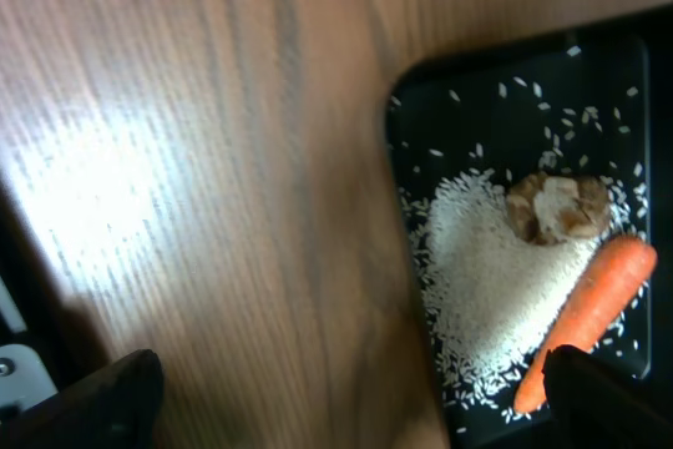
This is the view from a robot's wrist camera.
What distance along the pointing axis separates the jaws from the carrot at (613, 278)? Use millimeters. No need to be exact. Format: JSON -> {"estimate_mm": 132}
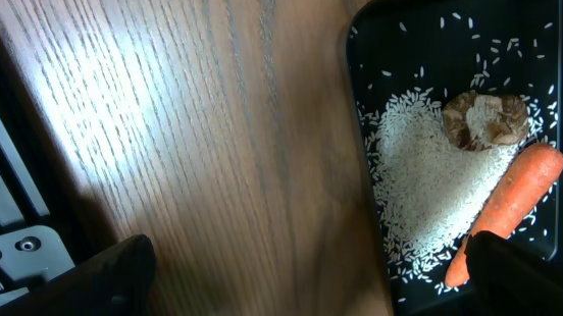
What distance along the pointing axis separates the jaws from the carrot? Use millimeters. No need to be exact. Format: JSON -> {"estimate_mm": 131}
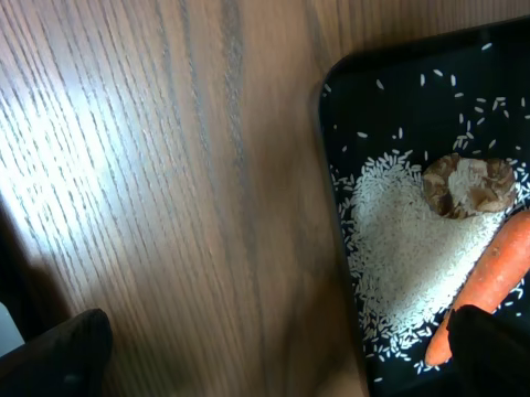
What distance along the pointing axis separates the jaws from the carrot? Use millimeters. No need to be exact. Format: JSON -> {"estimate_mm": 132}
